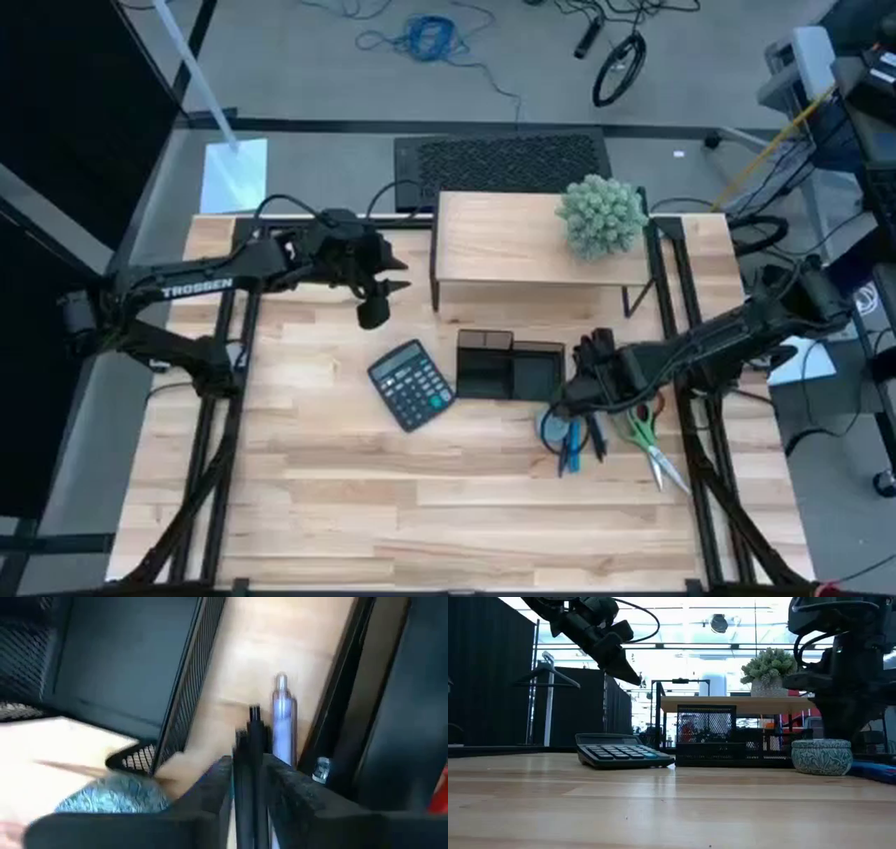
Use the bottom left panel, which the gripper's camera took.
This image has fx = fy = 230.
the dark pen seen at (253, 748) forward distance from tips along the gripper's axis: 2.3 centimetres
